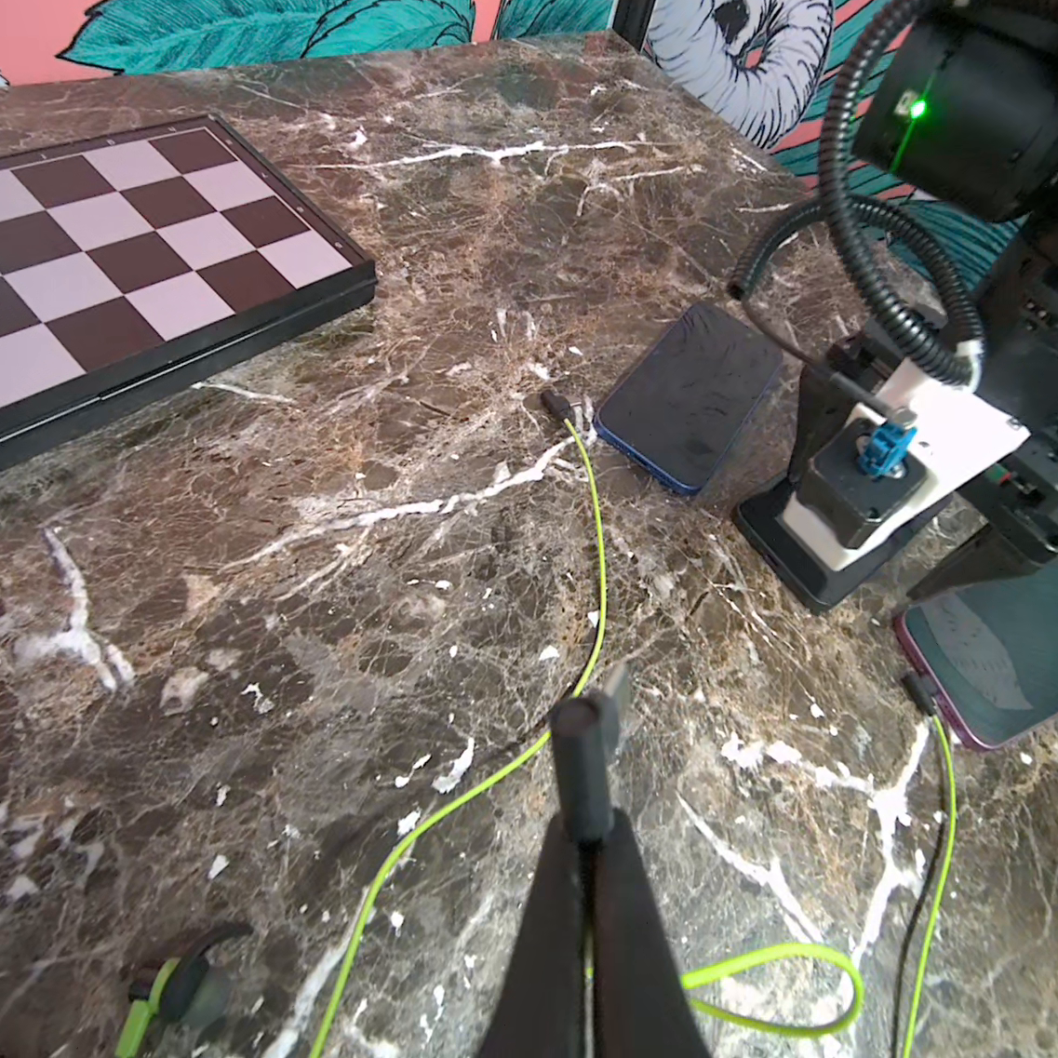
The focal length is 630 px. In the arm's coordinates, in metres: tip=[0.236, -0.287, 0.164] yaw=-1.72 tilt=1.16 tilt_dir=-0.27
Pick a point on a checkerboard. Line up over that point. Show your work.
Checkerboard: pixel (3, 285)
Going straight down, the gripper lands at: (464, 940)
Error right in the image ≈ -0.222 m
Error up in the image ≈ 0.206 m
Image right, in the arm's axes = (cos(yaw), sin(yaw)) = (cos(-1.72), sin(-1.72)) = (-0.149, -0.989)
Image up, in the arm's axes = (-sin(yaw), cos(yaw)) = (0.989, -0.149)
Move = error right × image right + error up × image up = -0.222 × (-0.149, -0.989) + 0.206 × (0.989, -0.149) = (0.237, 0.189) m
New position = tip + move = (0.236, -0.287) + (0.237, 0.189) = (0.473, -0.098) m
Distance to move = √(0.237² + 0.189²) = 0.303 m
Lined up before moving (within 0.02 m)? 0.303 ≥ 0.02, so no
